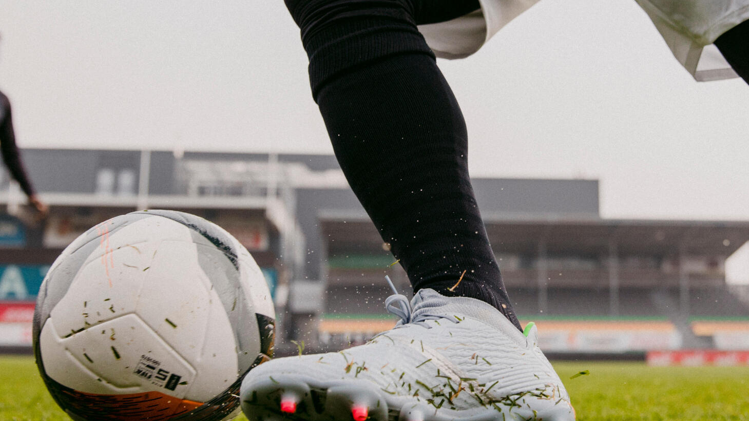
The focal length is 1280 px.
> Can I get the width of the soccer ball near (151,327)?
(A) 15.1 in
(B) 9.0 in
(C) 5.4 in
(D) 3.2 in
B
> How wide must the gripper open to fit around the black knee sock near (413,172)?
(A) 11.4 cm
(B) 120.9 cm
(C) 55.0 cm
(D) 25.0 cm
A
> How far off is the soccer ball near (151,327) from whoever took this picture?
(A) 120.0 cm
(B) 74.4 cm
A
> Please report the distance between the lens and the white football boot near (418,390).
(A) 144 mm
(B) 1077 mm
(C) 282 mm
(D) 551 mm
B
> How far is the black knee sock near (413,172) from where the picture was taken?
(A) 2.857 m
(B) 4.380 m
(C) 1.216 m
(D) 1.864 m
C
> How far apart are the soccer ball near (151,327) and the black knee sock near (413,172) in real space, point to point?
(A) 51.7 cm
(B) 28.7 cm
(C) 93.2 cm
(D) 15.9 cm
B
